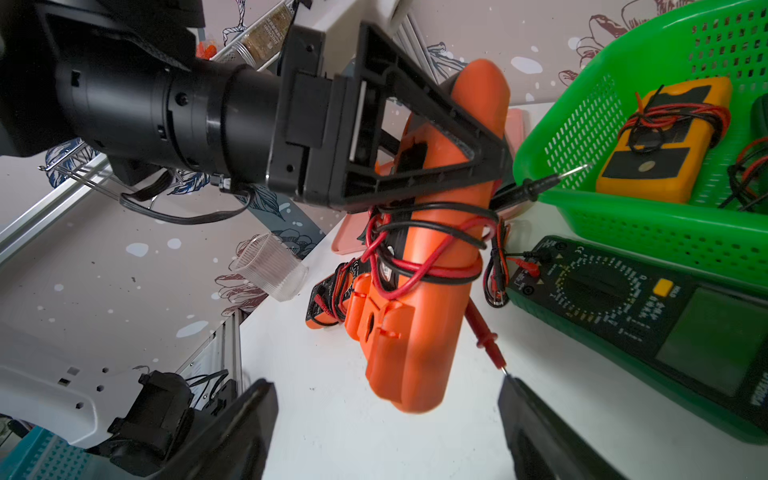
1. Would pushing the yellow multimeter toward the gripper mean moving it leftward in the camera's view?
yes
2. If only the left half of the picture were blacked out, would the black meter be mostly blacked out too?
no
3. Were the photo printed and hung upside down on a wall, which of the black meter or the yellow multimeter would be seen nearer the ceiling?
the black meter
